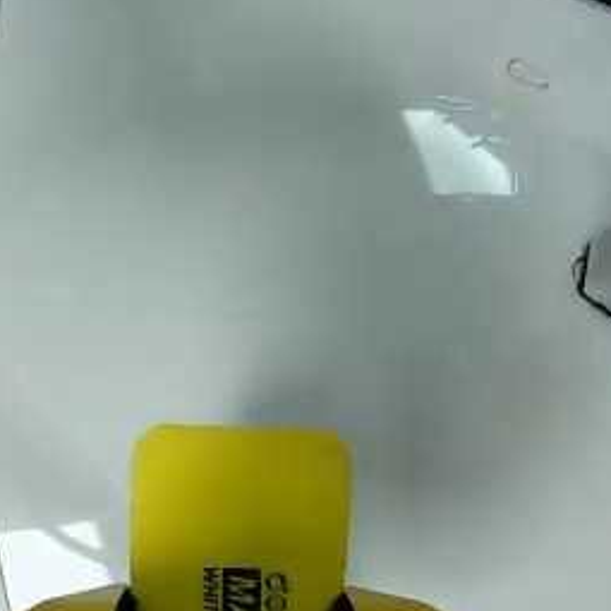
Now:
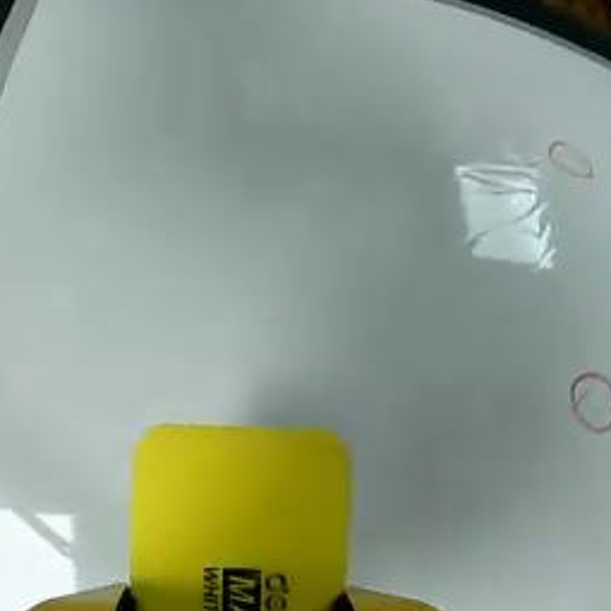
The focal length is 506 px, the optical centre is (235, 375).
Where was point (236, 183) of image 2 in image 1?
[227, 143]
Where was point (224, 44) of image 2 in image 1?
[186, 19]
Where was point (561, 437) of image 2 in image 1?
[563, 327]
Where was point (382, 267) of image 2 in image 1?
[375, 198]
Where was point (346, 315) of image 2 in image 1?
[352, 246]
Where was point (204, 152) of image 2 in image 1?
[192, 120]
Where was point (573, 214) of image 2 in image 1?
[536, 124]
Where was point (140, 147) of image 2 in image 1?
[130, 125]
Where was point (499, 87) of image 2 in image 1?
[446, 22]
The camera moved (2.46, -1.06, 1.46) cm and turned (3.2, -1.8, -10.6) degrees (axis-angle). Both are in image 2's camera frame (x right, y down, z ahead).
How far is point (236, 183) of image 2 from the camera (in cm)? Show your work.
Same point in image 1: (227, 143)
Lens distortion: too large to triangulate
Depth by eye ≈ 23.6 cm
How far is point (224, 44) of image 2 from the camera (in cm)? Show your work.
Same point in image 1: (186, 19)
Lens distortion: too large to triangulate
Depth by eye ≈ 25.6 cm
